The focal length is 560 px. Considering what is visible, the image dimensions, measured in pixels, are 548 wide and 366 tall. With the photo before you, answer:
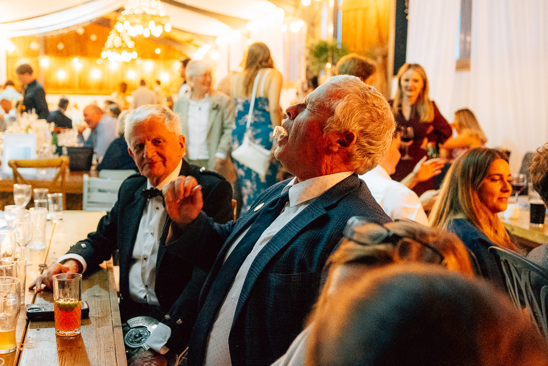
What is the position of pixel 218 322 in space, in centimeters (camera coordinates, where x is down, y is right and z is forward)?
(40, -16, 161)

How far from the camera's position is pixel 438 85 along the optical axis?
251 inches

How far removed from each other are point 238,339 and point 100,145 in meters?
5.71

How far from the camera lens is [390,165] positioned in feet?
8.72

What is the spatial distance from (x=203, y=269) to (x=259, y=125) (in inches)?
103

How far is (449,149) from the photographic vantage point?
15.1 ft

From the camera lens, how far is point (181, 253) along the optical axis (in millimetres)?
1846

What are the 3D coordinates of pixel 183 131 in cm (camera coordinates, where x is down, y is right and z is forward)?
(-44, -78, 482)

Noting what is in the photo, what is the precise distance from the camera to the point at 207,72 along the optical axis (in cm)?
462

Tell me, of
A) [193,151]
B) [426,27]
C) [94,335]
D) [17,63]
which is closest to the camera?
[94,335]

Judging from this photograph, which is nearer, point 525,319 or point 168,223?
point 525,319

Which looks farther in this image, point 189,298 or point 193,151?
point 193,151

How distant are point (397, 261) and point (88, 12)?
11443mm

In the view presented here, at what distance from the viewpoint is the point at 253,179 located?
4.50 metres

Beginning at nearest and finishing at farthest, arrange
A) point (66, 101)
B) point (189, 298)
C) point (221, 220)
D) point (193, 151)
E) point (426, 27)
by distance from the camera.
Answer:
point (189, 298) < point (221, 220) < point (193, 151) < point (426, 27) < point (66, 101)

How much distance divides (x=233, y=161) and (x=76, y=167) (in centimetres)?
175

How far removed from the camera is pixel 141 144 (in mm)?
2210

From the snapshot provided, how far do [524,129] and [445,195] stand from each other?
375cm

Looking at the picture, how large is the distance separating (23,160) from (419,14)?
4.79 metres

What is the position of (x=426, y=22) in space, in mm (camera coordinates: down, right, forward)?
(-1891, 1808, 6615)

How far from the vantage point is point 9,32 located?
11.5 meters

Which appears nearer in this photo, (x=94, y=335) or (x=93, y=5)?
(x=94, y=335)

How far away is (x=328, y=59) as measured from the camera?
9.15 m
